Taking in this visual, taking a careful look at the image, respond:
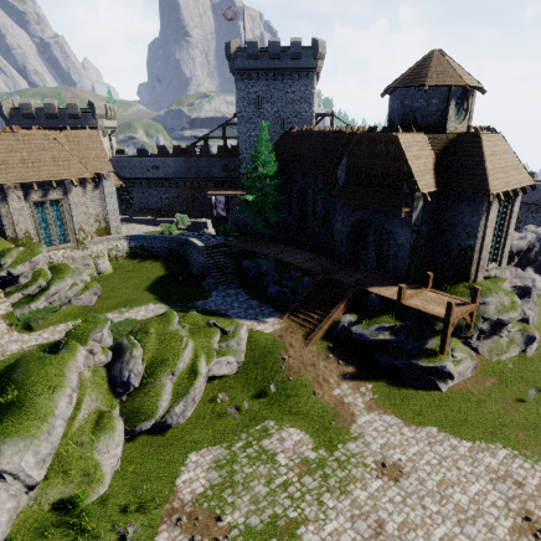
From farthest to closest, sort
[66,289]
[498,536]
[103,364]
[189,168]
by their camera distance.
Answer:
[189,168], [66,289], [103,364], [498,536]

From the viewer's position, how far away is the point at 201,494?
15.4m

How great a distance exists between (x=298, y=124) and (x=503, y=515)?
4626 centimetres

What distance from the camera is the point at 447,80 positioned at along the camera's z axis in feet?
81.4

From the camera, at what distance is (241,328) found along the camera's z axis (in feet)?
77.8

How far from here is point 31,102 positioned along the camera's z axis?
4972cm

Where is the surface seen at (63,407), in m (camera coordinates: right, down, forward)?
(-8.25, 5.53, 16.02)

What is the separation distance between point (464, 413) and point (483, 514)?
18.6ft

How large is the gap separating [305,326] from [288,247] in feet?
34.5

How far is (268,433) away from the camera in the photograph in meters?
18.4

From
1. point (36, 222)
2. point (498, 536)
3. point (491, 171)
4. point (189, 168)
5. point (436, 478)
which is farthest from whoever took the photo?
point (189, 168)

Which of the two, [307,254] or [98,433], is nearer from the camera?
[98,433]

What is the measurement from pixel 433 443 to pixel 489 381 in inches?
261

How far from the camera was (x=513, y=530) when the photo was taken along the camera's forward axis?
530 inches

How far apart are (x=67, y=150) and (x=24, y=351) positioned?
16.8 metres

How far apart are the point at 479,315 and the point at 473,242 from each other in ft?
15.1

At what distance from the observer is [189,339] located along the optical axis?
21873 mm

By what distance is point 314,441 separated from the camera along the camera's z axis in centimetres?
1794

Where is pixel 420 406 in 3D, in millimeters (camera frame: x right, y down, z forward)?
(7813, 7109, 20008)

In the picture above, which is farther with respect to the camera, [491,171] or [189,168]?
[189,168]

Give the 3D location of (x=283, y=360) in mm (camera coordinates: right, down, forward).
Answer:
(768, 5134, 22223)

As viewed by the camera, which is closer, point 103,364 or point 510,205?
point 103,364

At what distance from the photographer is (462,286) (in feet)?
80.7
